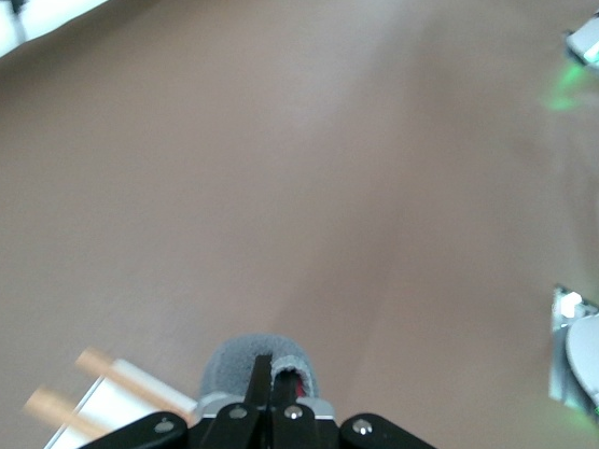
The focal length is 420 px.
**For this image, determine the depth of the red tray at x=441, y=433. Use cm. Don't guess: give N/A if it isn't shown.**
N/A

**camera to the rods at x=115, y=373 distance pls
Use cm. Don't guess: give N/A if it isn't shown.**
43.0

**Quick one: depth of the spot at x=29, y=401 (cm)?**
39.8

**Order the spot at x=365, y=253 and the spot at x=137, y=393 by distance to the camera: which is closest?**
spot at x=137, y=393

